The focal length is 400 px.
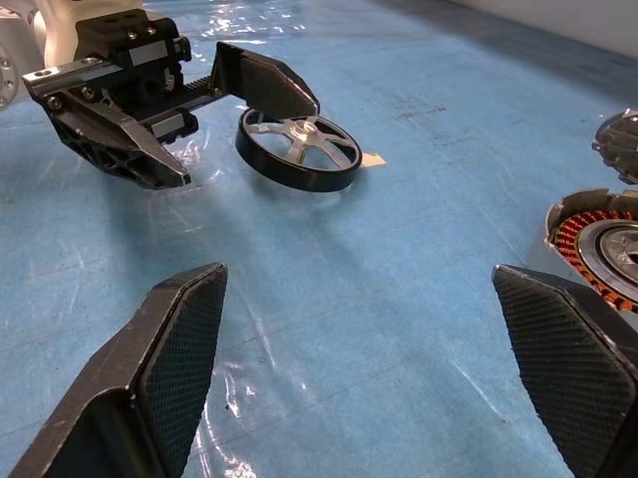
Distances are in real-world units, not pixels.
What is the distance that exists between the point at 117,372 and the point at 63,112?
0.146m

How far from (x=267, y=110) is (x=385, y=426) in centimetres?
15.6

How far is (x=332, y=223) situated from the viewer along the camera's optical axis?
228 millimetres

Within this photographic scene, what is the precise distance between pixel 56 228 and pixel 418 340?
20.2 cm

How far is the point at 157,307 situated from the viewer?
74 millimetres

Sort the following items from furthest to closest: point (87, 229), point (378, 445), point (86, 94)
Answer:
point (87, 229)
point (86, 94)
point (378, 445)

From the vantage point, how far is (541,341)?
0.269ft

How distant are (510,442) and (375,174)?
6.92 inches

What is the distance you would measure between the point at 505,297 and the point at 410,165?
0.648 ft

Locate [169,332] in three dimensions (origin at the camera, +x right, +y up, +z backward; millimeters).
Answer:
(-26, -16, -68)

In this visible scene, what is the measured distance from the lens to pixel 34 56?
203 mm

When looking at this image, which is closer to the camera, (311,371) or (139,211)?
(311,371)

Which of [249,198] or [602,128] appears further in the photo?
[249,198]

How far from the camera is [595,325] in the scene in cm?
6.8

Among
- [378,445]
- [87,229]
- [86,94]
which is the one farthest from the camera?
[87,229]

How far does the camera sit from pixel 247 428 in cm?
14.3

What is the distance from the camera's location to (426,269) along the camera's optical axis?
0.204m

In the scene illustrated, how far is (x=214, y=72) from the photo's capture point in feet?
0.686

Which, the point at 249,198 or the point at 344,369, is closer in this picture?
the point at 344,369

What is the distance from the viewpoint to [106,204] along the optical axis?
0.234m

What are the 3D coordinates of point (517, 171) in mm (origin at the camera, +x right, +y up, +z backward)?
(146, 51, -285)

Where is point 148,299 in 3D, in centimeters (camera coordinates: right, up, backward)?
(-3.3, -1.1, -7.7)

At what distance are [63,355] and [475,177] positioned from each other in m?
0.262
